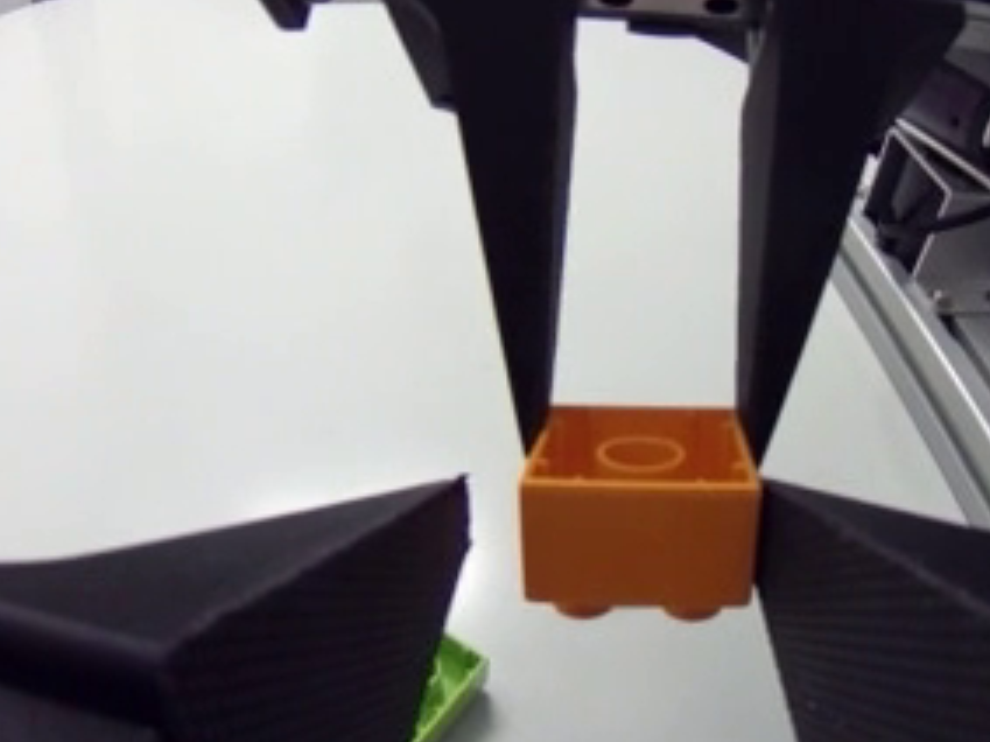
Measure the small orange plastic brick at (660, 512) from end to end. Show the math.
True size ≈ 3.1 cm
Edges: (522, 512), (757, 512)
Size in pixels = 757 - 522 = 235 px
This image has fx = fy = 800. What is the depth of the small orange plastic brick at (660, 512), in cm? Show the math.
Distance from the camera = focal length × true size / size in pixels = 800 × 3.1 / 235 = 10.6 cm
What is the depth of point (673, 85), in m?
0.63
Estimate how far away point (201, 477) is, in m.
0.28
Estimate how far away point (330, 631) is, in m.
0.08
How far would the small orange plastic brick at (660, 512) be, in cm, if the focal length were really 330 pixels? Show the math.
Distance from the camera = focal length × true size / size in pixels = 330 × 3.1 / 235 = 4.4 cm
